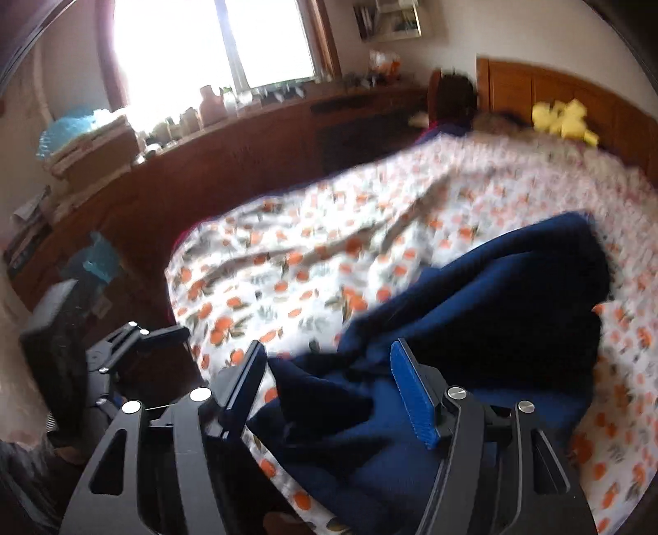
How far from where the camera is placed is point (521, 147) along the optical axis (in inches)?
31.80

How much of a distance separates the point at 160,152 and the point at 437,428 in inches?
42.30

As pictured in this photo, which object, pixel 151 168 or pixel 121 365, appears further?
pixel 151 168

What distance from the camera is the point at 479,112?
1.13 meters

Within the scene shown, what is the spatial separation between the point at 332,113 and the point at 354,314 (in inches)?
48.83

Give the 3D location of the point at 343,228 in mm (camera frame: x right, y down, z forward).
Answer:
(28, -98, 478)

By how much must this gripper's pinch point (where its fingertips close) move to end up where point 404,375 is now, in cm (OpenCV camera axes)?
(2.9, 0.2, -3.6)

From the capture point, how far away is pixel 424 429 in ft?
0.22

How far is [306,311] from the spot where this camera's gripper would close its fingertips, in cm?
18.5

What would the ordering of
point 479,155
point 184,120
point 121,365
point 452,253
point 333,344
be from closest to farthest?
point 121,365 < point 333,344 < point 452,253 < point 479,155 < point 184,120

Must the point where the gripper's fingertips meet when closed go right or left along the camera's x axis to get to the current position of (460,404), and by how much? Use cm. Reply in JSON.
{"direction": "right", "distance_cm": 4.1}

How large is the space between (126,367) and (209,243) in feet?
1.19

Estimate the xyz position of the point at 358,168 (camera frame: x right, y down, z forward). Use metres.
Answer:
(0.091, -0.347, 0.732)

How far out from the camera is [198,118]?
943mm

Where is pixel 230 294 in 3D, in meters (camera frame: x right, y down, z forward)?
(-0.148, 0.022, 0.361)

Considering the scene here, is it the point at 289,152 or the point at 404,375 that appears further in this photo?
the point at 289,152

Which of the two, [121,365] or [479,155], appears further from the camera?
[479,155]

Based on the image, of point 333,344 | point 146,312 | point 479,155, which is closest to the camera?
point 333,344

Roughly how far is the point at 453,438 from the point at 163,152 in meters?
1.06

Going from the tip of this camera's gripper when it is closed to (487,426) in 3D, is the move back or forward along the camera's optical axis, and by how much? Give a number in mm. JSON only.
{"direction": "back", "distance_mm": 72}

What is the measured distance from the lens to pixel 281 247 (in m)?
0.44

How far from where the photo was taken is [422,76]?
148.1cm

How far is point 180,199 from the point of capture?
841 millimetres

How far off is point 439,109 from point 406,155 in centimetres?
53.6

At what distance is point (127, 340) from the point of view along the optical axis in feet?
0.60

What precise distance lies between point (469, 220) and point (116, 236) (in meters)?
1.12

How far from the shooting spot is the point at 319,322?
295 mm
